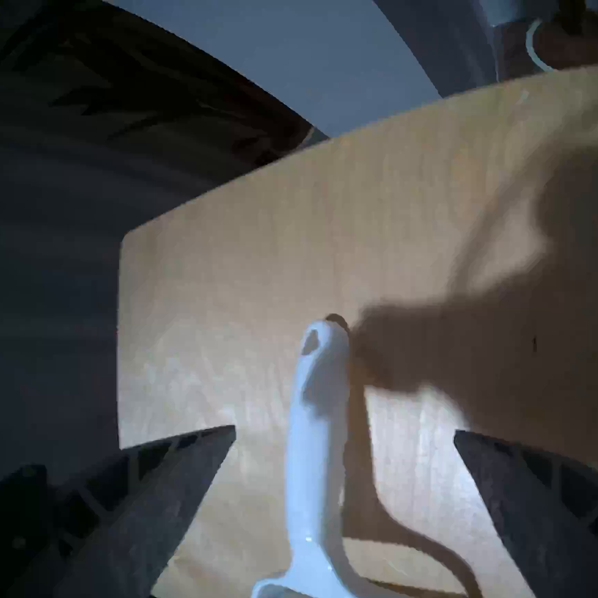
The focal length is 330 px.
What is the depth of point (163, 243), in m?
0.297
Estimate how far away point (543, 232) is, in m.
0.126
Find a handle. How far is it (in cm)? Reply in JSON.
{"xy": [317, 413], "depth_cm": 15.1}
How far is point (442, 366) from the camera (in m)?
0.150
